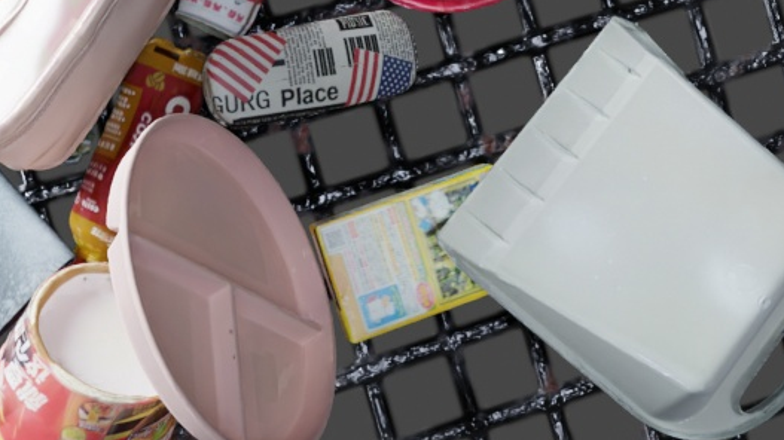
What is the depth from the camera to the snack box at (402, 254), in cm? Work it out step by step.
Opposite edges: (312, 230), (491, 165)
Physical size across the view ≈ 13.5 cm
Apparent size = √((491 - 312)² + (230 - 165)²) = 190 px
Focal length ≈ 1370 px
Depth = focal length × physical size / apparent size = 1370 × 13.5 / 190 = 97.3 cm
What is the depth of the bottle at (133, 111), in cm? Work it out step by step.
Opposite edges: (201, 52), (75, 249)
Physical size across the view ≈ 15.8 cm
Apparent size = √((201 - 75)² + (249 - 52)²) = 234 px
Depth = focal length × physical size / apparent size = 1370 × 15.8 / 234 = 92.5 cm
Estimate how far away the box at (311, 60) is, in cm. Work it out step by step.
Opposite edges: (204, 88), (416, 49)
Physical size across the view ≈ 14.8 cm
Apparent size = √((416 - 204)² + (88 - 49)²) = 216 px
Depth = focal length × physical size / apparent size = 1370 × 14.8 / 216 = 93.9 cm
